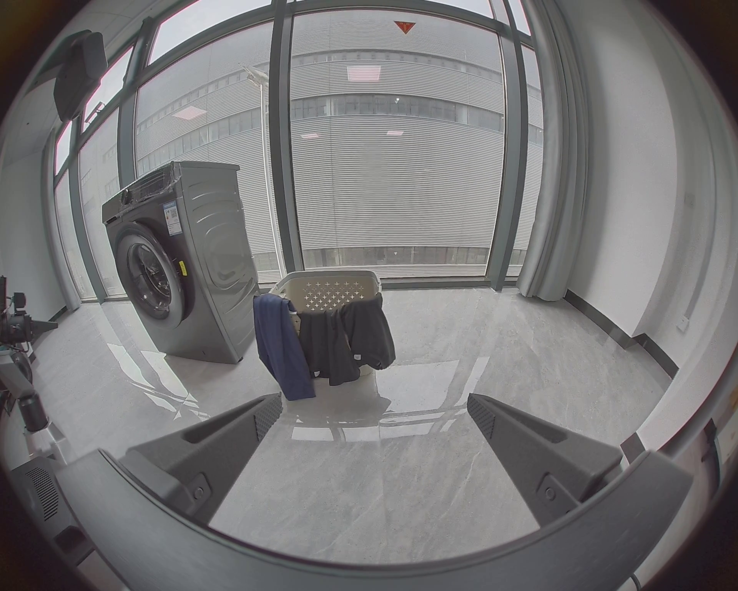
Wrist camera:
what depth is point (362, 221) at
a) 127.2 centimeters
b) 249.1 centimeters
c) 955.2 centimeters
d) 487.7 centimeters
=> a
What's the range from the camera to point (343, 406)?
a) 30.0 centimeters
b) 63.9 centimeters
=> b
Find which of point (386, 427) and point (260, 283) lies farther from the camera.
a) point (260, 283)
b) point (386, 427)
=> a
What distance is point (423, 215) from the camera at?
a) 126.8 centimeters
b) 208.1 centimeters
=> a
How far does point (365, 272) lie from the point of view of this shot?
a) 38.2 centimeters
b) 79.0 centimeters
=> b
Can you tell how far point (420, 411) is from the camera?
a) 121.4 centimeters
b) 43.7 centimeters
c) 86.4 centimeters
d) 61.4 centimeters
=> d
